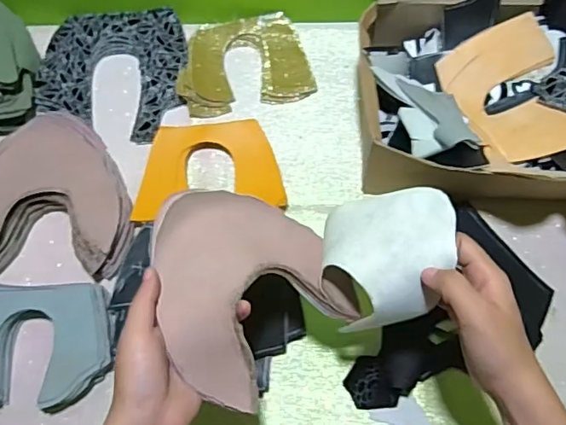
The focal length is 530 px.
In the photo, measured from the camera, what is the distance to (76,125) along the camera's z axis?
0.62 meters

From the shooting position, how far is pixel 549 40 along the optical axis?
22.86 inches

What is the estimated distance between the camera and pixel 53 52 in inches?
27.68

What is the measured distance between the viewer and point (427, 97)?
582mm

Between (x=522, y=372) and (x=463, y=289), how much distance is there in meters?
0.07

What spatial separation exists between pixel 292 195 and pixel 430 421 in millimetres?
284

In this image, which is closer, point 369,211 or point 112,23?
point 369,211

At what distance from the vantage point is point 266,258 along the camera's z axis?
421 mm

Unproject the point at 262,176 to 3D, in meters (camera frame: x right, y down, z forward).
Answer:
(-0.024, -0.042, 0.625)

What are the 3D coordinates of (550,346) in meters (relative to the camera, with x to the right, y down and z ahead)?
(0.276, 0.138, 0.539)

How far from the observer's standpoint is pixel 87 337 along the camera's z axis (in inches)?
21.25

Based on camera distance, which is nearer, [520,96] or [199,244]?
[199,244]

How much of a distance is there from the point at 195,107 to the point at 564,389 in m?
0.52

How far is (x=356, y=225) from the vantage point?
0.41 m

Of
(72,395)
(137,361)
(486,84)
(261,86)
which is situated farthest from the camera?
(261,86)

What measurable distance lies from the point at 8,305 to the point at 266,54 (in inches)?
16.52

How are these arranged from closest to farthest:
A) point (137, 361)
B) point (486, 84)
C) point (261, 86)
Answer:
1. point (137, 361)
2. point (486, 84)
3. point (261, 86)

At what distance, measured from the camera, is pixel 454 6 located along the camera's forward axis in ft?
1.94

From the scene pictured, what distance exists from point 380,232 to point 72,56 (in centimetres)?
50.1

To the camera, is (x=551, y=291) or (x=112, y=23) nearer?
(x=551, y=291)

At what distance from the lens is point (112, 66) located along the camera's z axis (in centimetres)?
69.7

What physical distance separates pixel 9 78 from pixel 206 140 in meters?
0.23

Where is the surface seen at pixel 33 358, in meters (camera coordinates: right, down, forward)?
(-0.263, 0.154, 0.578)
